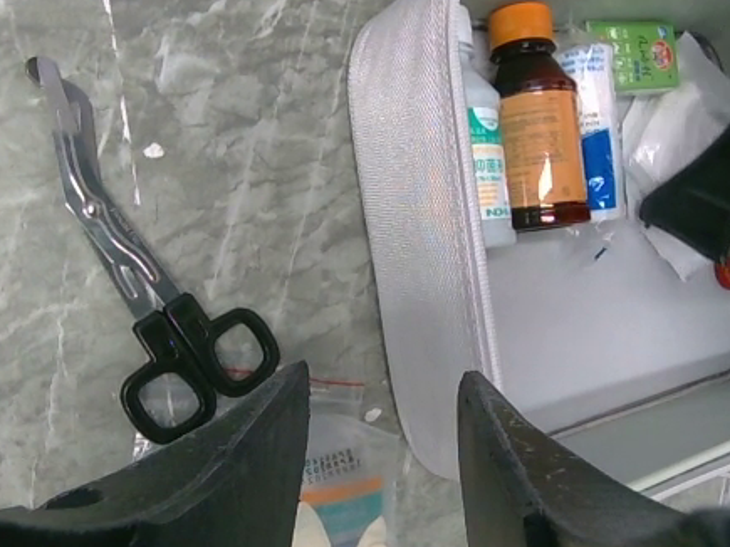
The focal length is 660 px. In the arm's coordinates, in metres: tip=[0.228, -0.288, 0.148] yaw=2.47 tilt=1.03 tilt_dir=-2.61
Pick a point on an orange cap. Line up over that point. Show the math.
Orange cap: pixel (517, 22)
Spot straight below the gripper: (226, 361)
Offset right in the picture ~ 0.110 m
Offset up in the picture ~ 0.149 m
Picture right, in the arm's axes = (cos(yaw), sin(yaw)) = (cos(2.47), sin(2.47)) = (-0.783, 0.622)
Picture up, in the arm's axes = (-sin(yaw), cos(yaw)) = (-0.622, -0.783)
Move = offset right * picture right + offset up * picture up = 0.110 * (-0.783, 0.622) + 0.149 * (-0.622, -0.783) = (-0.179, -0.048) m
Target = tip + move = (0.228, -0.288) + (-0.179, -0.048) = (0.049, -0.336) m
Length of the move = sqrt((-0.179)**2 + (-0.048)**2) = 0.185 m
Lined up to begin with (within 0.02 m)? 0.185 >= 0.02, so no
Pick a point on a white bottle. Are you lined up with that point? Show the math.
White bottle: pixel (480, 94)
Spot straight below the gripper: (226, 361)
Offset right in the picture ~ 0.082 m
Offset up in the picture ~ 0.107 m
Picture right, in the arm's axes = (cos(yaw), sin(yaw)) = (cos(2.47), sin(2.47)) = (-0.783, 0.622)
Picture up, in the arm's axes = (-sin(yaw), cos(yaw)) = (-0.622, -0.783)
Move = offset right * picture right + offset up * picture up = 0.082 * (-0.783, 0.622) + 0.107 * (-0.622, -0.783) = (-0.131, -0.033) m
Target = tip + move = (0.228, -0.288) + (-0.131, -0.033) = (0.097, -0.321) m
Length of the move = sqrt((-0.131)**2 + (-0.033)**2) = 0.135 m
Lined up (within 0.02 m)? 0.135 >= 0.02, so no
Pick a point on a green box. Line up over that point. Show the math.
Green box: pixel (643, 44)
Spot straight below the gripper: (226, 361)
Offset right in the picture ~ 0.201 m
Offset up in the picture ~ 0.164 m
Picture right, in the arm's axes = (cos(yaw), sin(yaw)) = (cos(2.47), sin(2.47)) = (-0.783, 0.622)
Picture up, in the arm's axes = (-sin(yaw), cos(yaw)) = (-0.622, -0.783)
Move = offset right * picture right + offset up * picture up = 0.201 * (-0.783, 0.622) + 0.164 * (-0.622, -0.783) = (-0.259, -0.003) m
Target = tip + move = (0.228, -0.288) + (-0.259, -0.003) = (-0.031, -0.291) m
Length of the move = sqrt((-0.259)**2 + (-0.003)**2) = 0.259 m
Lined up to begin with (within 0.02 m)? 0.259 >= 0.02, so no
